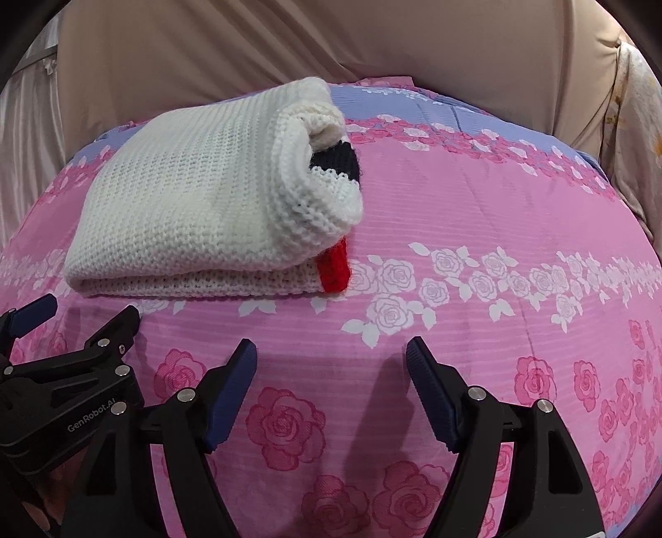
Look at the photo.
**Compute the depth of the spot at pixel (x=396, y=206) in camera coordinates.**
20.4 cm.

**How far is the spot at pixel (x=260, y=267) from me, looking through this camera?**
12.8 cm.

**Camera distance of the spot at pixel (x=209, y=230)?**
12.0 cm.

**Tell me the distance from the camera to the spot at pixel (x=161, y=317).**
14.0 cm.

